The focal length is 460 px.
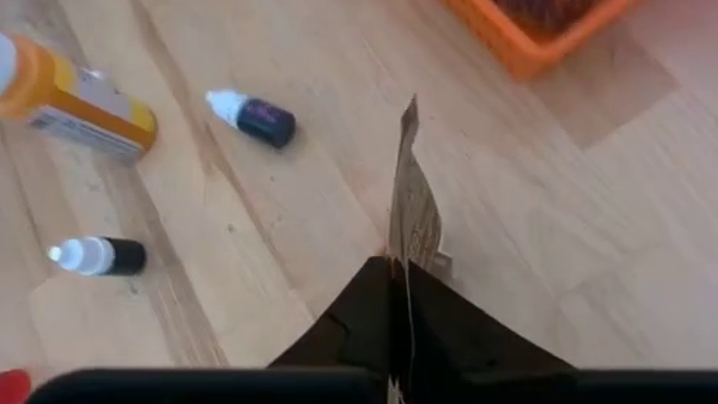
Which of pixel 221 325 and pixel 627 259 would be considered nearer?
pixel 627 259

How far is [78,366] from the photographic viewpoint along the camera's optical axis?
23.1cm

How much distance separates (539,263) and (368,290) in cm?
13.0

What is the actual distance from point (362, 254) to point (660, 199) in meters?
0.125

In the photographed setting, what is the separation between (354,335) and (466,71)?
6.87 inches

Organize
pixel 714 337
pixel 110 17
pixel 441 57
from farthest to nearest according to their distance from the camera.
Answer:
1. pixel 110 17
2. pixel 441 57
3. pixel 714 337

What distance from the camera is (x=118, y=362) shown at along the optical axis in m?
0.227

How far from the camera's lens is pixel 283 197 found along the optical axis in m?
0.223

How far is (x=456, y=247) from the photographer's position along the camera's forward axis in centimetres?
20.2

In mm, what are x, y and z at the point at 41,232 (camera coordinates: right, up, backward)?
(-181, -18, -251)

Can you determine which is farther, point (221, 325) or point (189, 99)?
point (189, 99)

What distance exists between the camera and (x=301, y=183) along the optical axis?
0.222 meters

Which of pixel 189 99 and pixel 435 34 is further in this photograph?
pixel 189 99

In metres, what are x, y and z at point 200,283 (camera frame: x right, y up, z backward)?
(-0.079, -0.041, -0.224)

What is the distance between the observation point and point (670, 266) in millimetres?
182

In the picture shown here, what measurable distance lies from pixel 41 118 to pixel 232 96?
0.082 meters

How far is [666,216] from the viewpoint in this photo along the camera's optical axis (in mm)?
185

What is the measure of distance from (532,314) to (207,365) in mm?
150

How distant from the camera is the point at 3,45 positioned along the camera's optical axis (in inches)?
6.45

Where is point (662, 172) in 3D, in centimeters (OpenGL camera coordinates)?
(12.3, 1.2, -18.8)

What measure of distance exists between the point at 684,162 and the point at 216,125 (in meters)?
0.214

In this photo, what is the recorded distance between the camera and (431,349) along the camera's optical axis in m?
0.071

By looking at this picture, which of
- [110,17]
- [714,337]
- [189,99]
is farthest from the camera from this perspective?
[110,17]
